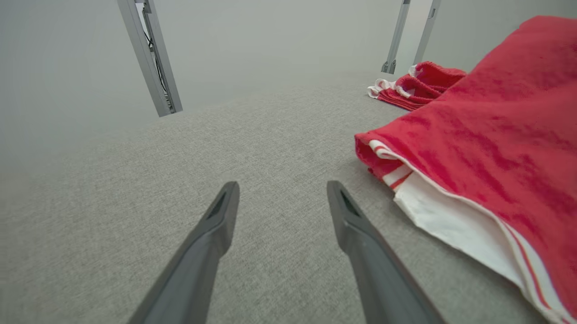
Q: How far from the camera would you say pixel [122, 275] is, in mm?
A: about 121 millimeters
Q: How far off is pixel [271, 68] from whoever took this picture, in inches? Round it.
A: about 28 inches
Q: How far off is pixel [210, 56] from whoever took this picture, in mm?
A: about 572 millimeters
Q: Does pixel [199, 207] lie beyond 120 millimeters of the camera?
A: yes
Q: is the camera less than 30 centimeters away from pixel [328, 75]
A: no
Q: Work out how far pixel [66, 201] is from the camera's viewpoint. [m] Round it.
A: about 0.17 meters
